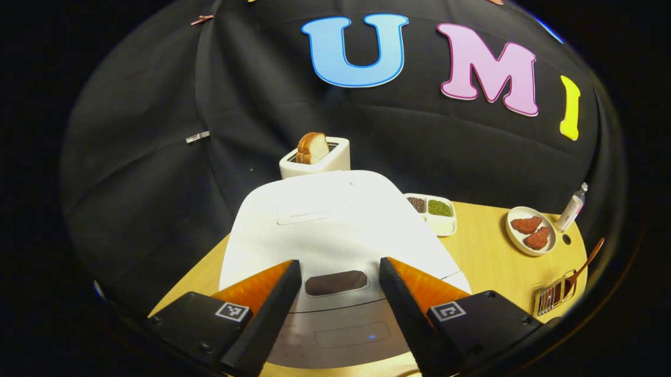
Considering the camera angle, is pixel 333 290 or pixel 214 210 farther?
pixel 214 210

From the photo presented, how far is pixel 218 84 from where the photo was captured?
54.0 cm

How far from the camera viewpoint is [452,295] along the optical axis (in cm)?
7.8

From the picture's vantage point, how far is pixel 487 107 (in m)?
0.345

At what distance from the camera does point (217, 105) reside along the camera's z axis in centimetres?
60.1

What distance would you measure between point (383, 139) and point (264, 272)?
510 millimetres

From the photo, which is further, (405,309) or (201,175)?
(201,175)

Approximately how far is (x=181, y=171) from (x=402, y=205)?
2.715 feet

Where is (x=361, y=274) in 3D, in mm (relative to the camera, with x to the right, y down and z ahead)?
(23, 87, 153)

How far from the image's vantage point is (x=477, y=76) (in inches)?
11.90

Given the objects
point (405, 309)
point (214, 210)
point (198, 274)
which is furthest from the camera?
point (214, 210)

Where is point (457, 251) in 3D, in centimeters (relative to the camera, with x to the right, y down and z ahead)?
(28.4, 16.8, 35.4)

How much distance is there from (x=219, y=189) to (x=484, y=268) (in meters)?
1.036

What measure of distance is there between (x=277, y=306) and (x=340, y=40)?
61.6 centimetres

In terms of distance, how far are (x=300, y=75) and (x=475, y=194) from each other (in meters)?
0.705

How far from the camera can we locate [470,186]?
49.6cm

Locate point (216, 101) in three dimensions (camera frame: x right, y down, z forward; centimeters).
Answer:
(-49.3, -40.2, 58.9)

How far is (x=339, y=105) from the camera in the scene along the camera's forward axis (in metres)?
0.508

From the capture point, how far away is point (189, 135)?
59.1 centimetres

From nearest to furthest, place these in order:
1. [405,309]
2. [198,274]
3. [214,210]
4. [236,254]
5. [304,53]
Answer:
[405,309] → [236,254] → [198,274] → [304,53] → [214,210]

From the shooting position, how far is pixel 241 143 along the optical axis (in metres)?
0.694

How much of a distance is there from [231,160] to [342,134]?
0.515 meters

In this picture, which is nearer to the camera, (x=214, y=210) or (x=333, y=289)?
(x=333, y=289)
